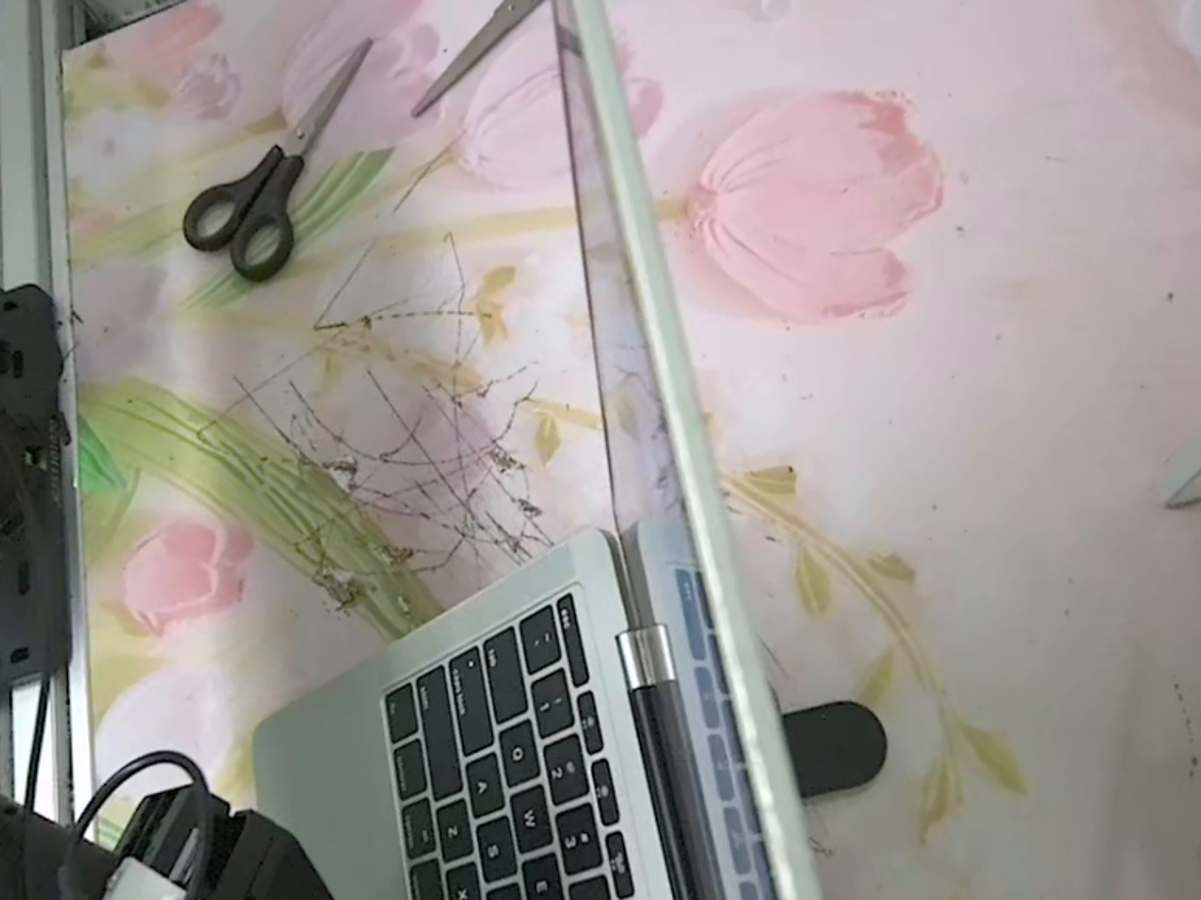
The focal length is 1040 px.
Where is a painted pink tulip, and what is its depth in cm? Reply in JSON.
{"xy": [820, 178], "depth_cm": 46.9}
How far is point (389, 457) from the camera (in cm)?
48.1
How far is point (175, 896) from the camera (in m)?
0.246
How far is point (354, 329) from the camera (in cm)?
50.7
